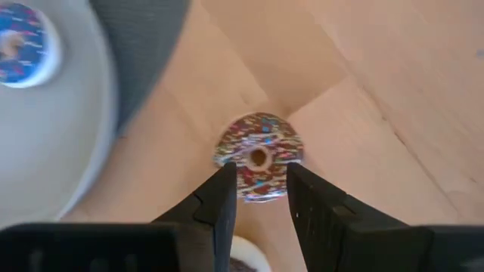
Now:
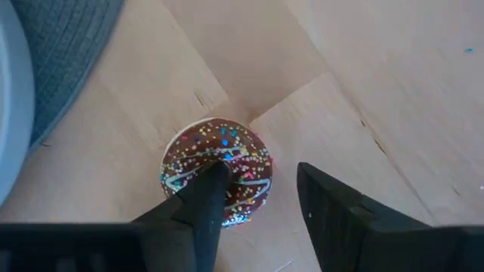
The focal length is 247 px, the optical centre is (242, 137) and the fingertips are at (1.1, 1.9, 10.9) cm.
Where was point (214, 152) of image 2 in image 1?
[257, 137]
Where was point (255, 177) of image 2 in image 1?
[291, 157]
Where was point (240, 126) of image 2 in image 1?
[277, 117]
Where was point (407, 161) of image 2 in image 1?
[424, 150]
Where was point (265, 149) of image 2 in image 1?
[298, 135]
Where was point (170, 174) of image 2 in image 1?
[222, 154]
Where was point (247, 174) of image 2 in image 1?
[283, 154]
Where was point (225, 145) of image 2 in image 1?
[265, 131]
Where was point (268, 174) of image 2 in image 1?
[301, 155]
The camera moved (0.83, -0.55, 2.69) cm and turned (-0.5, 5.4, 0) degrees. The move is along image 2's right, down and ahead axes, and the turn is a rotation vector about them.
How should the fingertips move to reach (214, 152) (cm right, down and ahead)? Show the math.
In image 1: (257, 137)
Lens distortion: small
With the camera's turn undone = (257, 137) rotated by (0.5, -5.4, 0) degrees = (234, 135)
Disparity in x = 234 - 214 = 20 px
Pixels from centre = 234 - 242 = -8 px
Depth = (focal length * move right - pixels from centre * move ahead) / disparity = (247 * 0.83 - (-8) * 2.69) / 20 = (205.01 - (-21.52)) / 20 = 226.53 / 20 = 11.3 cm
Right of the camera = (x - centre x) * depth / focal length = (214 - 242) * 11.3 / 247 = -1.3 cm
Down from the camera = (y - centre y) * depth / focal length = (152 - 137) * 11.3 / 247 = 0.7 cm
From the fingertips = (right, down, depth) - fingertips = (-1.3, 0.7, 11.3) - (1.1, 1.9, 10.9) = (-2.4, -1.2, 0.4) cm
Is that point where the fingertips would close? maybe
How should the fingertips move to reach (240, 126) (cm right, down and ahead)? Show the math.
In image 1: (277, 117)
Lens distortion: small, but the parallax is too slight for a reliable depth
Estimated depth: about 11.0 cm
Right of the camera = (x - centre x) * depth / focal length = (240 - 242) * 11.0 / 247 = -0.1 cm
Down from the camera = (y - centre y) * depth / focal length = (126 - 137) * 11.0 / 247 = -0.5 cm
From the fingertips = (right, down, depth) - fingertips = (-0.1, -0.5, 11.0) - (1.1, 1.9, 10.9) = (-1.2, -2.4, 0.1) cm
Is that point where the fingertips would close? no
